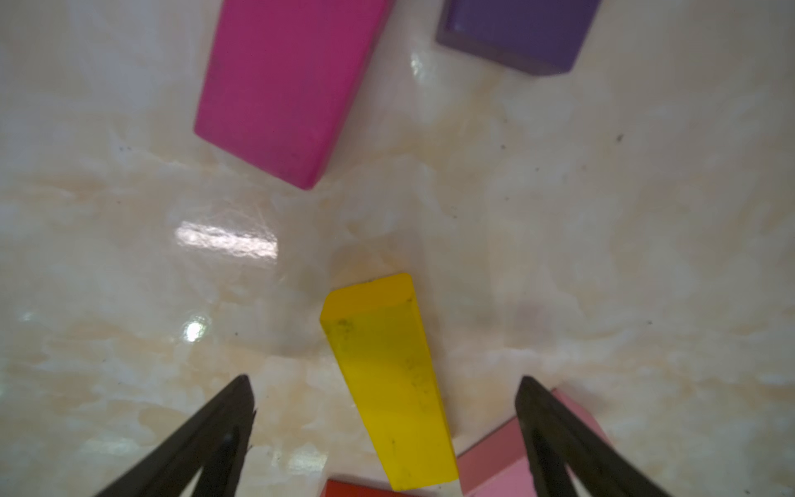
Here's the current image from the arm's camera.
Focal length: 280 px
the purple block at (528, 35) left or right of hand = right
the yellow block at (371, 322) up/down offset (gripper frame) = up: 3 cm
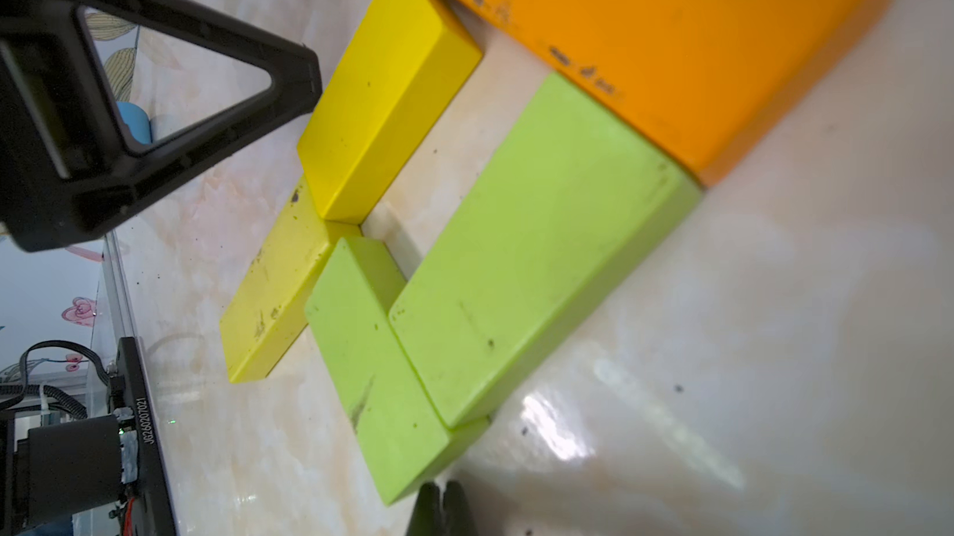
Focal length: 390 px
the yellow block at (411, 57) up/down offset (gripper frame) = up: 9 cm
